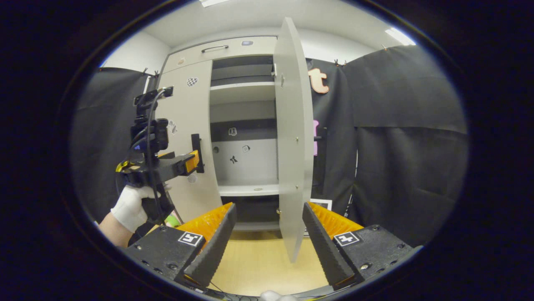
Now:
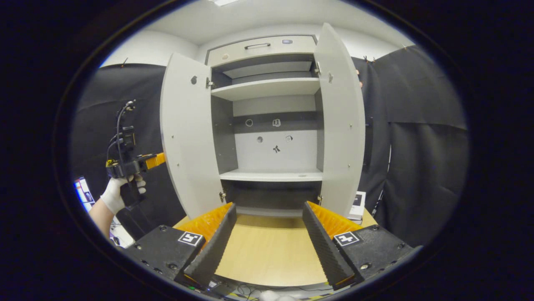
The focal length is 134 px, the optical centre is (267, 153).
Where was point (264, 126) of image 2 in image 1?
[220, 136]
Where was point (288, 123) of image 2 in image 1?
[245, 132]
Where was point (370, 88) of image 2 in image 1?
[337, 93]
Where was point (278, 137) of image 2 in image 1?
[235, 147]
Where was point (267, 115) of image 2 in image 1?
[223, 123]
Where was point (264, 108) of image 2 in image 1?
[220, 116]
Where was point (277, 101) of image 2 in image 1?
[233, 108]
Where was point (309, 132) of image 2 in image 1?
[268, 141]
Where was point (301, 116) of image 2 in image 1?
[259, 124]
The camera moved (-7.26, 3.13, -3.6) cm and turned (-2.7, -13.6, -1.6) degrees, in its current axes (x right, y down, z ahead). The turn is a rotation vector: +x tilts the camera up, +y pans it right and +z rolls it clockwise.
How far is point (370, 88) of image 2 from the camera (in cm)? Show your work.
In image 1: (337, 93)
Lens distortion: too large to triangulate
Depth ≈ 76.4 cm
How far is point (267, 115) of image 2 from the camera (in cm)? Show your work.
In image 1: (223, 123)
Lens distortion: too large to triangulate
Depth ≈ 79.6 cm
